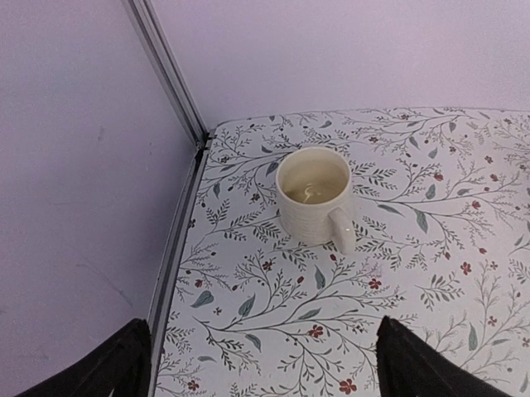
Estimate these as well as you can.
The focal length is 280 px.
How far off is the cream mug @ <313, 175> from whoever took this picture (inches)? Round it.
approximately 15 inches

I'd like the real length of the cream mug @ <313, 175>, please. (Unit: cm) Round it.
approximately 12 centimeters

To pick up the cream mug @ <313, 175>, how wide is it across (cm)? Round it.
approximately 9 centimeters

